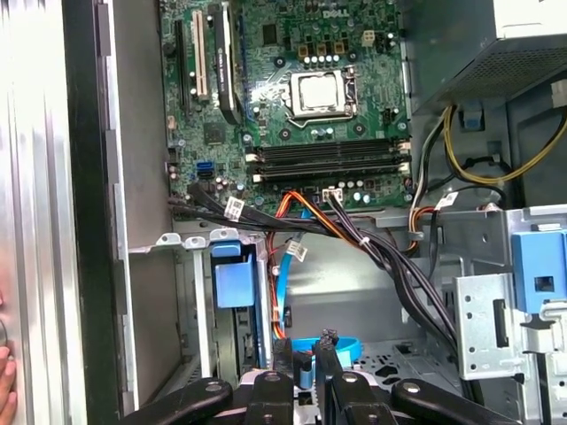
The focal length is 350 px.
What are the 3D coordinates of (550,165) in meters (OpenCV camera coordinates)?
(0.234, -0.045, 0.304)

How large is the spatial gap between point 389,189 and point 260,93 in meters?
0.164

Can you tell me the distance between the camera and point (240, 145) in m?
0.355

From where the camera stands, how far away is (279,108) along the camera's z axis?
0.356m

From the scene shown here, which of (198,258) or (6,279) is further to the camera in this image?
(6,279)

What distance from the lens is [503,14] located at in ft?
0.700

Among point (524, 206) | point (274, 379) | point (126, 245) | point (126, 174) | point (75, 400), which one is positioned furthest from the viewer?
point (75, 400)

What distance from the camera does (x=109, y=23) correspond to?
0.207 meters

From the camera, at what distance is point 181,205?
0.320 meters

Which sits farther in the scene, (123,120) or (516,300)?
(123,120)

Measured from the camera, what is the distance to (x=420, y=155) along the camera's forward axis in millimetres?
356

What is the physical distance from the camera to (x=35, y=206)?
0.376m

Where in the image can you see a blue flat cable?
[353, 347]

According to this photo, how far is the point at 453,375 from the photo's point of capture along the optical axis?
0.294 m

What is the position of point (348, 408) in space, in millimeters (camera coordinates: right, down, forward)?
(18, 52, 94)

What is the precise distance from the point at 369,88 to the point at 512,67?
0.129 metres

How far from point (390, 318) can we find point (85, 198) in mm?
305

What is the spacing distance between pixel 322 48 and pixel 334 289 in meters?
0.248
